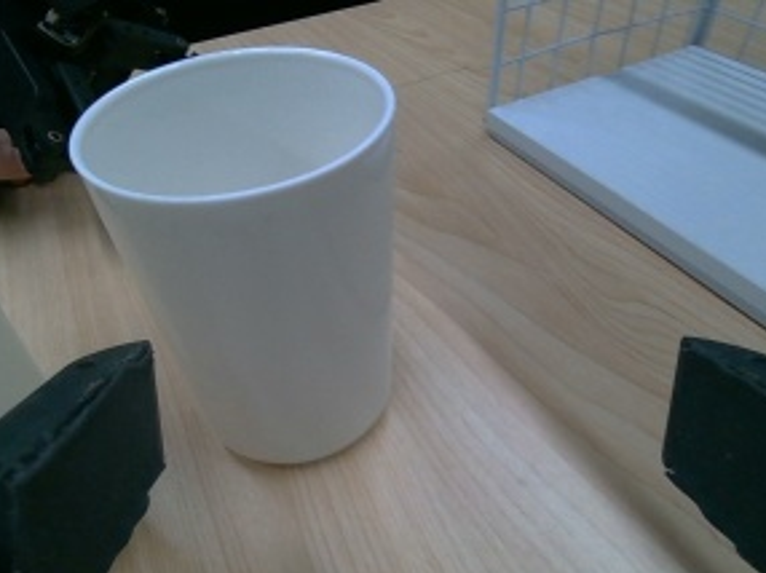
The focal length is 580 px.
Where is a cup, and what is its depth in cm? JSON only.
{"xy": [253, 255], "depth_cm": 12.3}
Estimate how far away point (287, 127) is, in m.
0.17
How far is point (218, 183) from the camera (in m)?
0.17
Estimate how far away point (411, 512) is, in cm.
17.2
